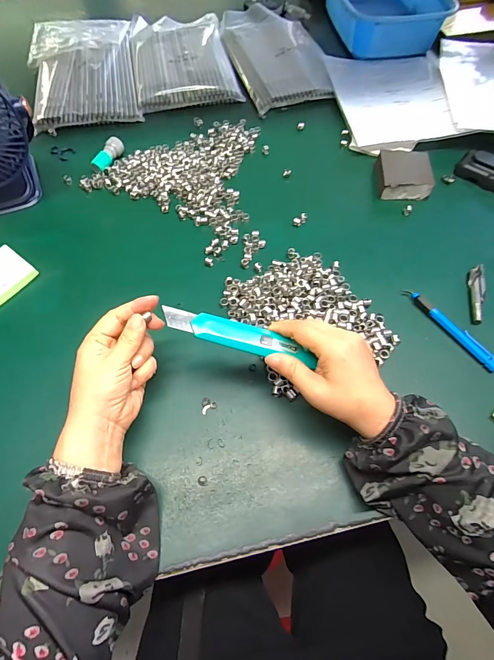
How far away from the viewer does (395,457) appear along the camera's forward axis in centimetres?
27.2

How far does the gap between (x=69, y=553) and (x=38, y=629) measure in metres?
0.045

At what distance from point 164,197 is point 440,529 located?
50.6cm

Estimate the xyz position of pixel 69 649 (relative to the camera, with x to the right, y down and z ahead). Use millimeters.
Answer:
(-120, 216, 230)

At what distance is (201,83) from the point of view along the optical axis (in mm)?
648

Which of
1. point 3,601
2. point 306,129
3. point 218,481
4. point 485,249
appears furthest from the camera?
point 306,129

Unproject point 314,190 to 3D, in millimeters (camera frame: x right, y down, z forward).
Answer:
(103, -212, 539)

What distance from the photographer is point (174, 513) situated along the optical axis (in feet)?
1.027

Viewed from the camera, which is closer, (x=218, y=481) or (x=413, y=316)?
(x=218, y=481)

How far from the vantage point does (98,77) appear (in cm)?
64.3

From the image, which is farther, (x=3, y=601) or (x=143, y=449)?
(x=143, y=449)

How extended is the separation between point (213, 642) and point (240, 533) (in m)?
0.170

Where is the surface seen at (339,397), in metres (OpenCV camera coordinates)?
(0.074, 0.054, 0.282)

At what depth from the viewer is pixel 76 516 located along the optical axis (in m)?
0.254

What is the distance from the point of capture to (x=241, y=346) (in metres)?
0.309

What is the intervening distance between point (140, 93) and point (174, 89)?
2.43 inches

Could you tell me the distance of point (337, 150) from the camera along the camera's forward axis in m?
0.583

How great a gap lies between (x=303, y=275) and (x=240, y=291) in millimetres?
81

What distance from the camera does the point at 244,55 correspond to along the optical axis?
697 mm

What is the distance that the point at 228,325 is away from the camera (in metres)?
0.313

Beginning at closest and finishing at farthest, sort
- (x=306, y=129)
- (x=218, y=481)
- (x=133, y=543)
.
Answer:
(x=133, y=543)
(x=218, y=481)
(x=306, y=129)

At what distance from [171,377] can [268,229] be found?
0.247 meters

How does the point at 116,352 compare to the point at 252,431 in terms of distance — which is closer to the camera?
the point at 116,352
